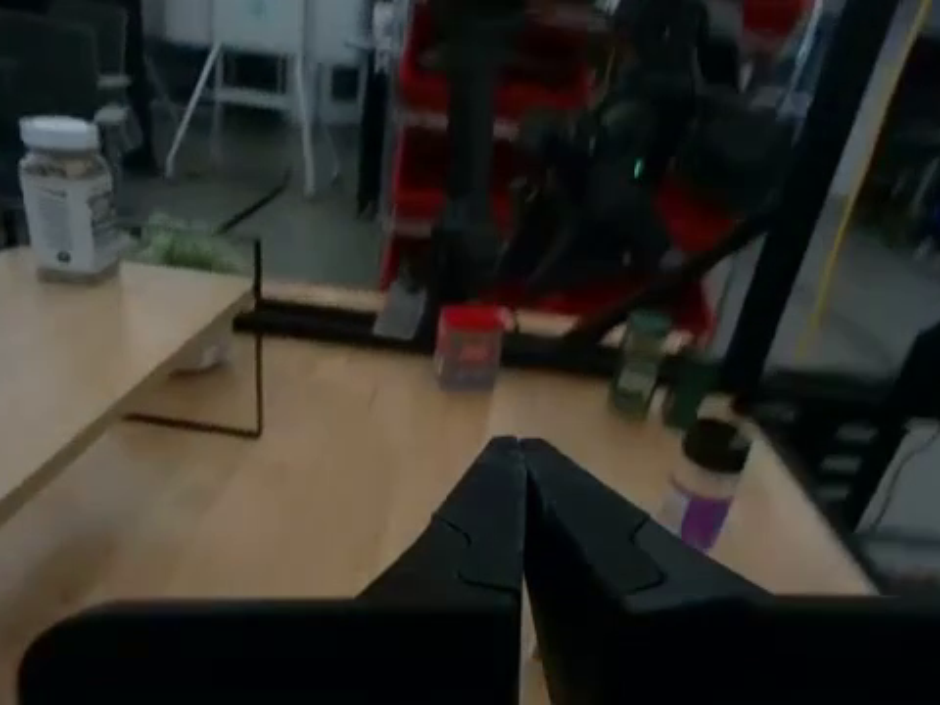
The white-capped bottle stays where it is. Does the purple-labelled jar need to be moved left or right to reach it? left
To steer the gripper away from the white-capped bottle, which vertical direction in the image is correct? down
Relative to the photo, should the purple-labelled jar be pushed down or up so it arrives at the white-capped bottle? up
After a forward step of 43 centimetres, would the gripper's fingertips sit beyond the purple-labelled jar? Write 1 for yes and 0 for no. 1
